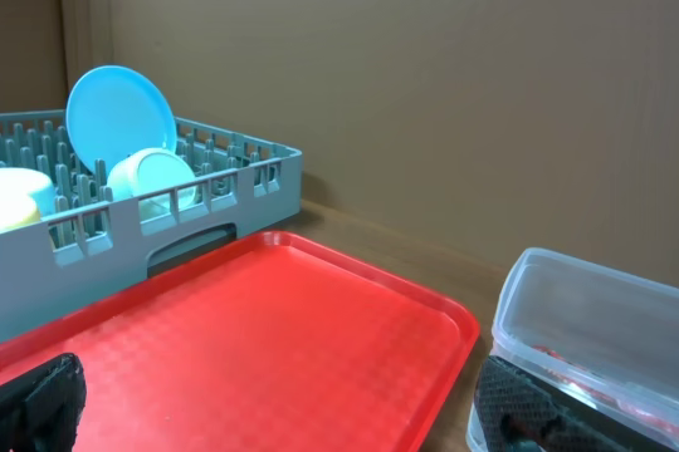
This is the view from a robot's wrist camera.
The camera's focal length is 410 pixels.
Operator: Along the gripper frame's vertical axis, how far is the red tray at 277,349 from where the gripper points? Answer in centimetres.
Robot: 18.9 down
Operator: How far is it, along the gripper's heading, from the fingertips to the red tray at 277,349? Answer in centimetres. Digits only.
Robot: 22.2
